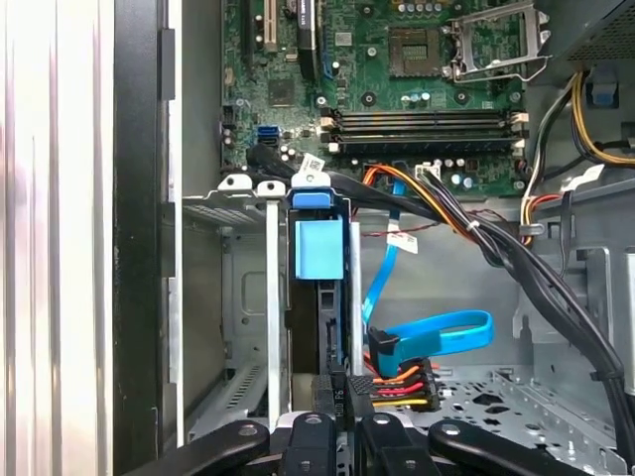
[INFO] the disk at (x=319, y=298) observed depth: 18cm.
[INFO] camera range to the power plug at (x=429, y=385): 18cm.
[INFO] range to the drive cage at (x=271, y=298): 18cm.
[INFO] 3D distance between the drive cage at (x=271, y=298) and the power plug at (x=429, y=385): 8cm.
[INFO] the point at (x=390, y=316) vs the point at (x=168, y=218) nearer camera: The point at (x=168, y=218).
[INFO] range to the point at (x=485, y=265): 33cm.
[INFO] which farther the point at (x=600, y=397) or the point at (x=131, y=271): The point at (x=600, y=397).
